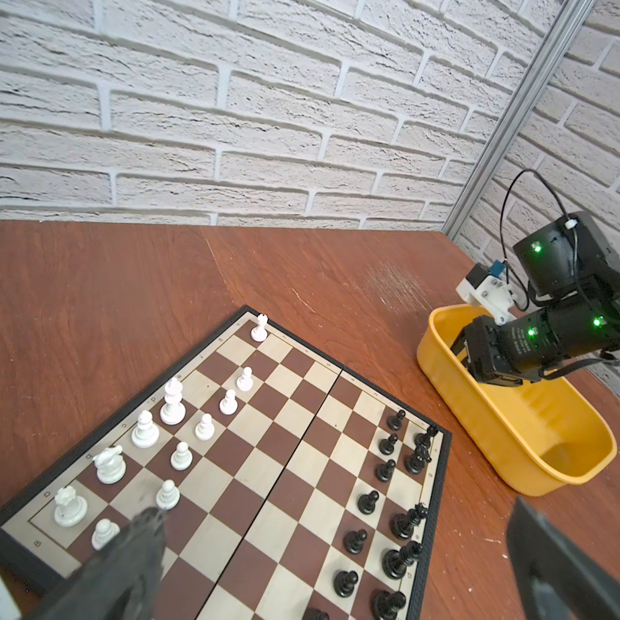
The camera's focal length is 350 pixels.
How far does the hand need to go straight ahead to be even with the black pawn at 344,582?
0.089 m along the approach axis.
Is the board at 272,485 at a distance of less than 0.42 m from the tips of the gripper fingers? True or false?
true
Gripper-frame vertical error to the black pawn at 344,582?
I'd say 0.188 m down.
